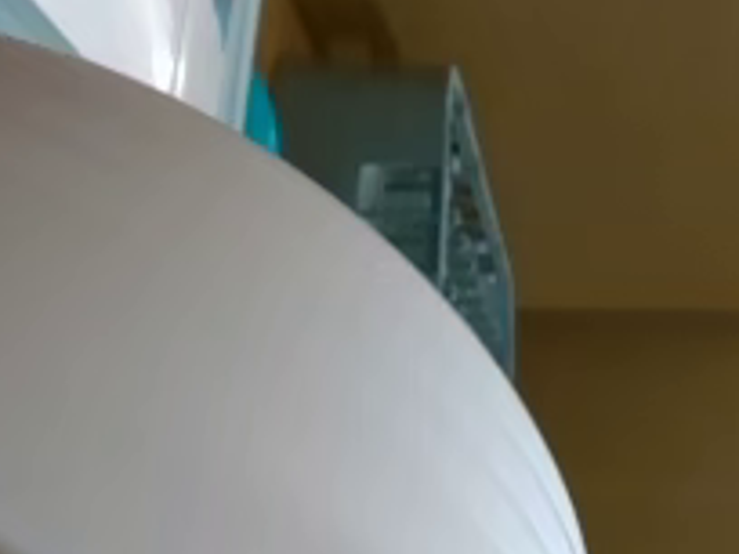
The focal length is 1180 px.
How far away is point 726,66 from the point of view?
0.760 meters

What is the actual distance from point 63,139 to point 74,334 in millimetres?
19

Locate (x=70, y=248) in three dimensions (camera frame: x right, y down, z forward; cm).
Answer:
(-1.7, -0.2, 7.2)

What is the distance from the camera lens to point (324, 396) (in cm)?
7.4

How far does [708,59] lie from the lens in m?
0.754

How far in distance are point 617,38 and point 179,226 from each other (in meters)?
0.706

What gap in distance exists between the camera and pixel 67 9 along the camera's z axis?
1.369 feet

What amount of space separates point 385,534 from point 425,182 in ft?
1.985

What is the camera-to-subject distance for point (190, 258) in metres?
0.077

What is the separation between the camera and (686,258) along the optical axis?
3.493 ft

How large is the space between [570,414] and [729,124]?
477 millimetres

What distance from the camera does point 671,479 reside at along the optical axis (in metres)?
1.179

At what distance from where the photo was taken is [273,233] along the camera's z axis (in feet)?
0.276

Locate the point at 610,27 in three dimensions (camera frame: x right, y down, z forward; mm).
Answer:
(153, -158, 735)

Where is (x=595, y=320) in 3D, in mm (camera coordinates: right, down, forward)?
(245, 47, 1248)

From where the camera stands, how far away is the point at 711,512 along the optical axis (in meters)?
1.161
